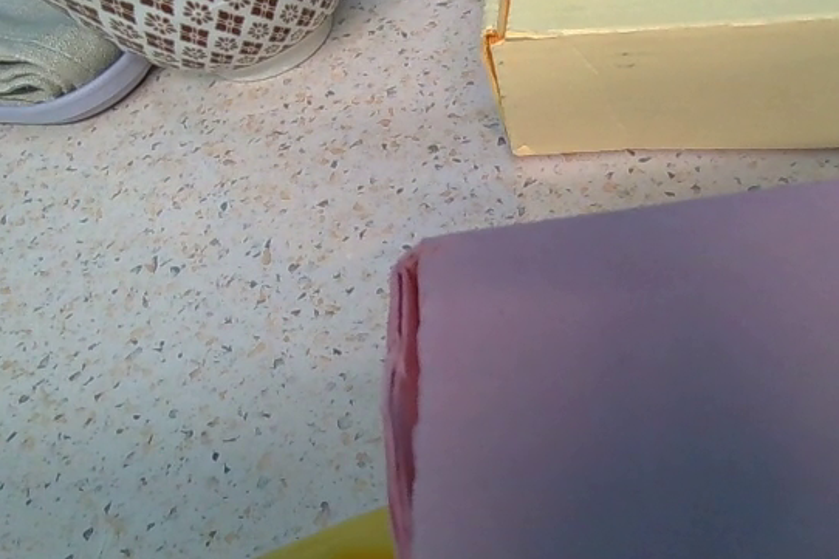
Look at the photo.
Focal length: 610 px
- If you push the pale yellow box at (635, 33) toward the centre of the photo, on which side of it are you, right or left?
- right
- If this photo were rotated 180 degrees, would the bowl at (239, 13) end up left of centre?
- no
